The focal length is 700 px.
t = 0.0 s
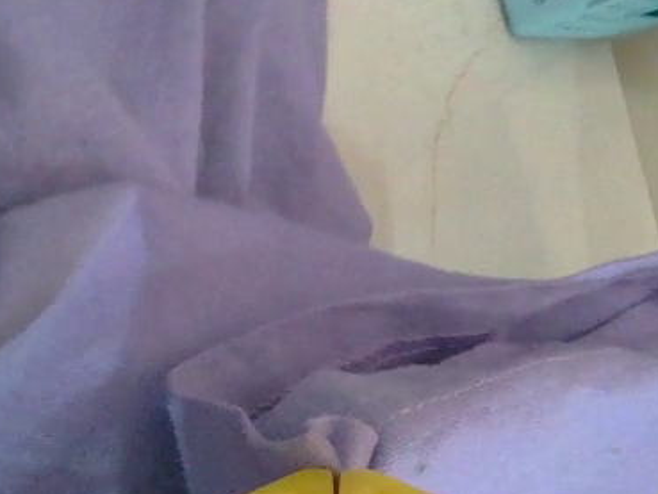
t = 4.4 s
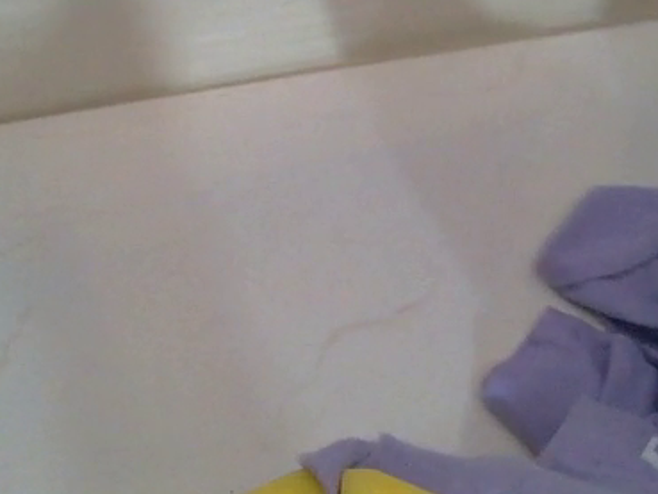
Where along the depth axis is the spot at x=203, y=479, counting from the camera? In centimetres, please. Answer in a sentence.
By my estimate, the spot at x=203, y=479 is 39.1 centimeters from the camera.
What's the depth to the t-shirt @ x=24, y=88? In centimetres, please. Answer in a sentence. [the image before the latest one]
The depth of the t-shirt @ x=24, y=88 is 12.6 centimeters.
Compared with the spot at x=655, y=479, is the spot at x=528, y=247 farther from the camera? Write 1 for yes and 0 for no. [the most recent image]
1
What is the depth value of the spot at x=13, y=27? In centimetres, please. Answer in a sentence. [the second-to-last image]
The distance from the camera to the spot at x=13, y=27 is 12.7 centimeters.
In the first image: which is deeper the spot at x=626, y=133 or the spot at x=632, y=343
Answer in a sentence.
Looking at the spot at x=626, y=133 and the spot at x=632, y=343, the one further back is the spot at x=626, y=133.
